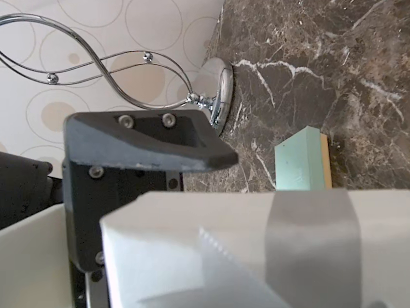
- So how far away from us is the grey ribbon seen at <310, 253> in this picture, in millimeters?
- 61 millimeters from the camera.
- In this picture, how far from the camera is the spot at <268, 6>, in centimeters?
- Looks like 45.0 centimeters.
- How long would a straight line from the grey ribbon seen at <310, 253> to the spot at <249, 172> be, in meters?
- ~0.355 meters
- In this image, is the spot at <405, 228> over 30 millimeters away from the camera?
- yes
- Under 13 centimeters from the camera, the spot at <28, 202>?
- no
